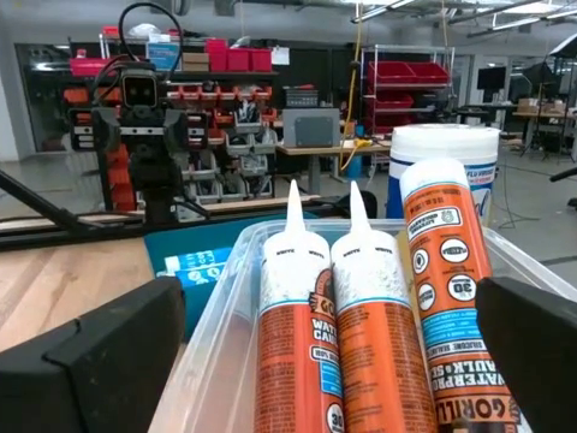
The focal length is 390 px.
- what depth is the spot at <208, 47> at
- 2.11 meters, roughly.
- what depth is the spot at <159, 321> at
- 0.09 meters, roughly.
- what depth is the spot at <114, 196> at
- 2.51 meters, roughly.
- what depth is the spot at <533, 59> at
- 5.13 meters, roughly.
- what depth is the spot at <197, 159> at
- 2.35 meters, roughly.
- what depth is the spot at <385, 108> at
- 4.43 meters, roughly.
